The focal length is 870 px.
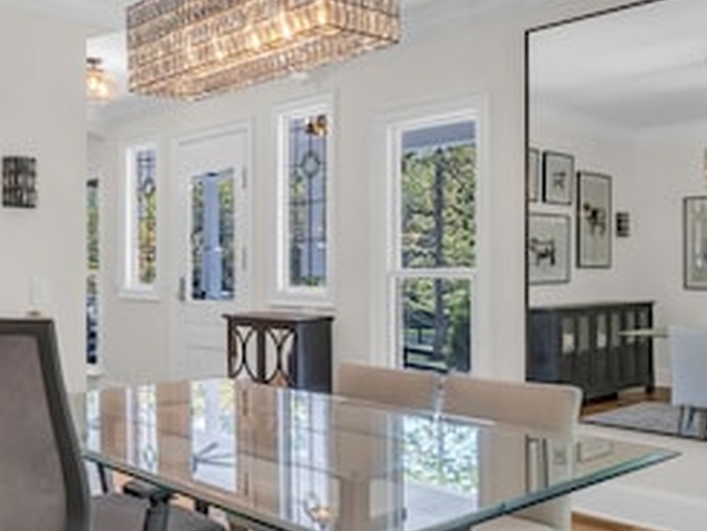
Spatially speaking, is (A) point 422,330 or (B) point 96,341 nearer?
(A) point 422,330

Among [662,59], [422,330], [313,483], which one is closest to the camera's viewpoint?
[313,483]

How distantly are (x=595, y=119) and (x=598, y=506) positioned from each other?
1852 millimetres

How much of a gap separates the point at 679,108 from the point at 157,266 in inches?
159

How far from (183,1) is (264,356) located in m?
3.14

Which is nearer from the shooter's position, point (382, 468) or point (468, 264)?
point (382, 468)

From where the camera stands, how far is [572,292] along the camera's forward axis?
4302 millimetres

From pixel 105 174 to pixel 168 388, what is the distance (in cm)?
425

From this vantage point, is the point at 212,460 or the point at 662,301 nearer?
the point at 212,460

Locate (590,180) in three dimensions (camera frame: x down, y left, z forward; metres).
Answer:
(-0.41, -1.13, 4.28)

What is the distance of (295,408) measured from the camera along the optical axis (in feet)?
9.32

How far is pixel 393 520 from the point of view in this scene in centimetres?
166

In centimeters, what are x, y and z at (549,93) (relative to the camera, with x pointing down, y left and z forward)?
(-83, -94, 430)

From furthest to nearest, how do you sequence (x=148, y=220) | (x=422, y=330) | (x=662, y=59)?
(x=148, y=220) → (x=422, y=330) → (x=662, y=59)

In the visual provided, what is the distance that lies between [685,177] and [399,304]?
1.71 m

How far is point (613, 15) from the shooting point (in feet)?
13.3

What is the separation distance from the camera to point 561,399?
2.60 meters

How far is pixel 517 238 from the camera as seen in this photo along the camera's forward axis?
4428 mm

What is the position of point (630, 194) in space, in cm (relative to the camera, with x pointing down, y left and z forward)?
(-33, -128, 414)

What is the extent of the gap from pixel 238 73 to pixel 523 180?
7.17 ft

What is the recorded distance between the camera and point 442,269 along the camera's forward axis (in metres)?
4.77

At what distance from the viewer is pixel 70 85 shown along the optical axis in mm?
4283

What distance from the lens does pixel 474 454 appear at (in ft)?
7.27
